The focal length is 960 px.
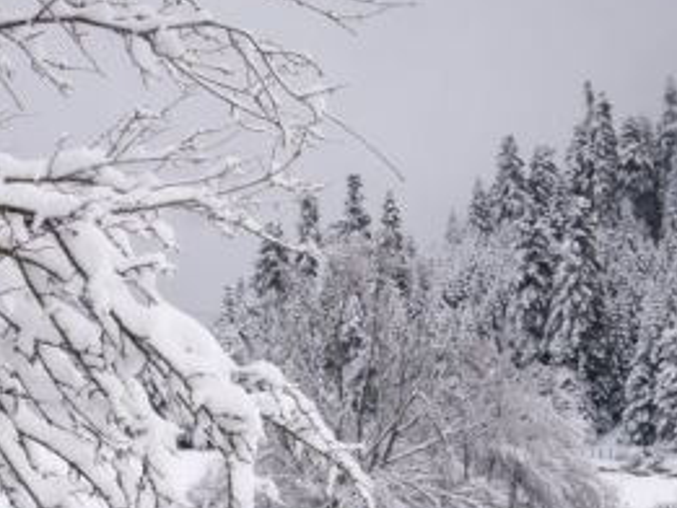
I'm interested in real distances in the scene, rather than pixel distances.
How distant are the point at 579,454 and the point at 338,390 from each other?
464 inches

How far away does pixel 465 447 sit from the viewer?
26.2 m

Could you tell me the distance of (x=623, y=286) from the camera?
71.9 metres

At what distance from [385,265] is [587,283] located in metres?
43.3

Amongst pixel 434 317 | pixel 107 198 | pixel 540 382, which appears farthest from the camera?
pixel 540 382

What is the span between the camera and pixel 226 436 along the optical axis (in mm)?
2355

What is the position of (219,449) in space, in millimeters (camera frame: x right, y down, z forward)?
(-299, 489, 2352)

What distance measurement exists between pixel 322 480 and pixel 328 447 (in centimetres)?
26

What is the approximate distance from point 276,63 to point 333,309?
68.3ft

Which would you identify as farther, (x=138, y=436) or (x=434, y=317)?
(x=434, y=317)

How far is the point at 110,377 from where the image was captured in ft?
7.68

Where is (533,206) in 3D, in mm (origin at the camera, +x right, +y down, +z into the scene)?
(13328, -3136, 68425)

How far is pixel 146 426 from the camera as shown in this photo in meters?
2.40

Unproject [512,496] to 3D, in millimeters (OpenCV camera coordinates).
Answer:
(5266, 7425, 29184)

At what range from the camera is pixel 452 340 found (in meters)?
26.2

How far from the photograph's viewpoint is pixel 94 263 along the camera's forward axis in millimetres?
2129

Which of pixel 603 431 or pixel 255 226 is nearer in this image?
pixel 255 226

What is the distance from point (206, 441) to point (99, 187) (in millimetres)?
711

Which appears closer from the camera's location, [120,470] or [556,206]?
[120,470]

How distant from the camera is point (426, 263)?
30470 millimetres

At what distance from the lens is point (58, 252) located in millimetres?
2247

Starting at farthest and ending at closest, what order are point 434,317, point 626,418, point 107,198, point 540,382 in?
point 626,418 > point 540,382 > point 434,317 > point 107,198

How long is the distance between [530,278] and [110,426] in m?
63.9
